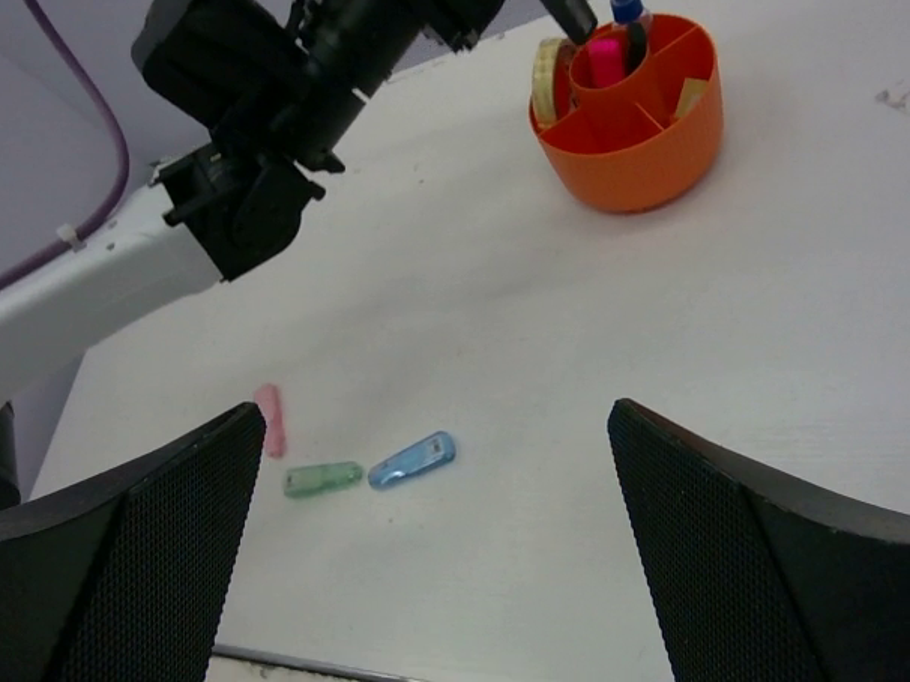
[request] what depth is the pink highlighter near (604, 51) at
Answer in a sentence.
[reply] It's roughly 17.5 inches from the lens.
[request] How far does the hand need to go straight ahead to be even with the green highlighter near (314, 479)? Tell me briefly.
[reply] 6.5 inches more.
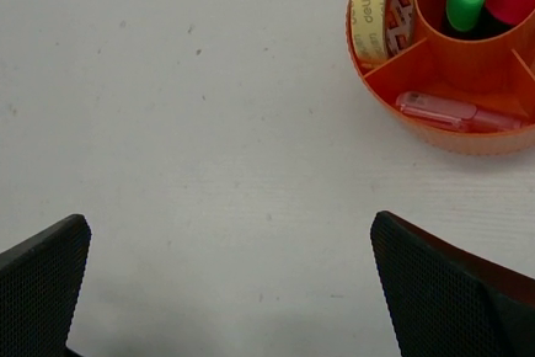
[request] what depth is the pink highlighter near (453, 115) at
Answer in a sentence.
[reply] It's roughly 12.0 inches from the lens.
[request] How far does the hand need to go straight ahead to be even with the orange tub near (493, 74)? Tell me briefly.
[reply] 5.2 inches more.
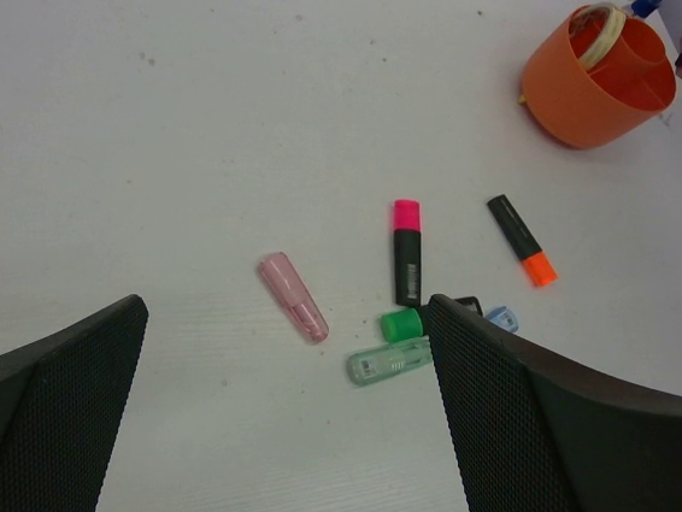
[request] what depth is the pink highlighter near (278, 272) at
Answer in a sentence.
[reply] It's roughly 16.1 inches from the lens.
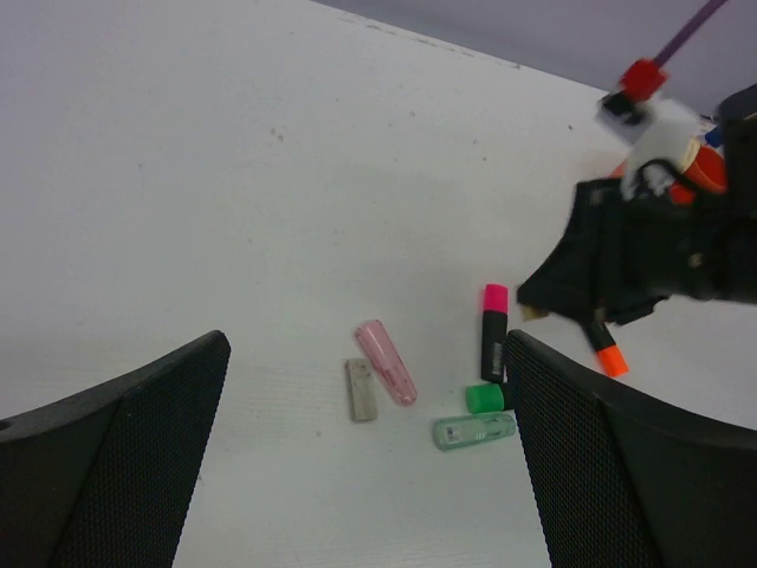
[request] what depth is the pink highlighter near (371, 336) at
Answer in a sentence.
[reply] It's roughly 17.0 inches from the lens.
